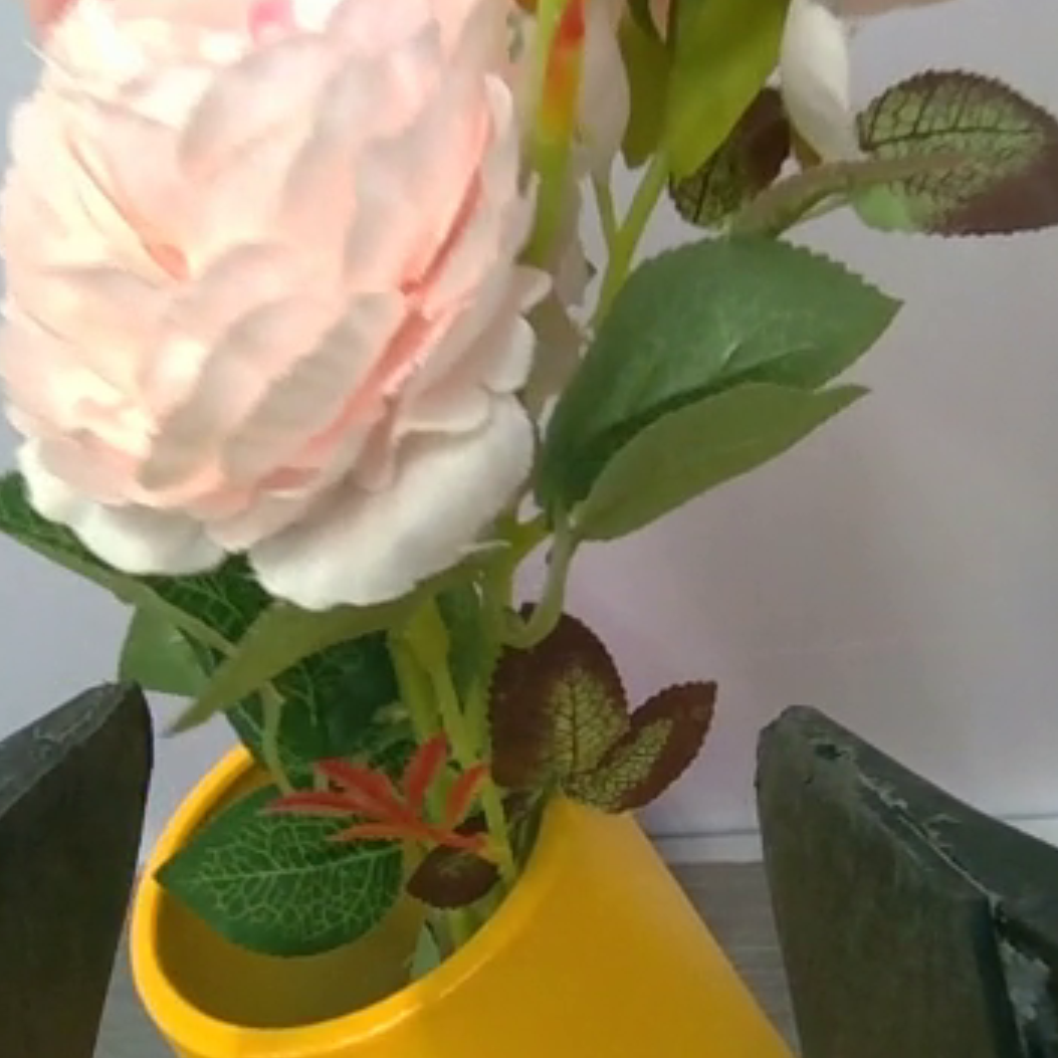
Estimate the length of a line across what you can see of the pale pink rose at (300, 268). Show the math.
Actual size ≈ 5.3 cm
Edges: (2, 255), (544, 279)
Size in the image = √((544 − 2)² + (279 − 255)²) = 543 px
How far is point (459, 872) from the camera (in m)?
0.208
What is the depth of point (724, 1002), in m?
0.265
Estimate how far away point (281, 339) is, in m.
0.116
